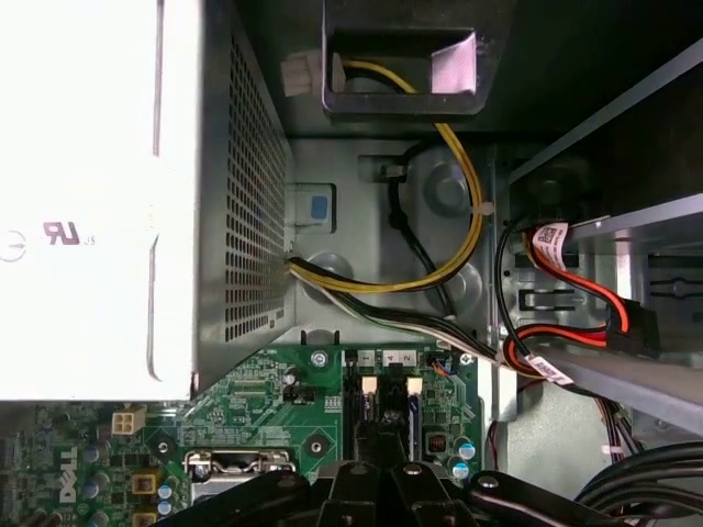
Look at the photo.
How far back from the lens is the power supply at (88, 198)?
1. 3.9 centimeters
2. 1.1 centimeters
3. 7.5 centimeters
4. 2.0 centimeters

3

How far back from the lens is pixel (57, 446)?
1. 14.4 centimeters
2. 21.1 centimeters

2

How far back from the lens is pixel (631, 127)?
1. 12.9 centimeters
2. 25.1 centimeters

1

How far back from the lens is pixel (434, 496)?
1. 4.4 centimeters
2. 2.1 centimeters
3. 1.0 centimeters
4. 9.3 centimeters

4

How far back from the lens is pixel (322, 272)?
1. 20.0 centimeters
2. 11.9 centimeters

1

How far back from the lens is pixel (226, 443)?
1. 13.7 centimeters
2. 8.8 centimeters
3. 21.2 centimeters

3

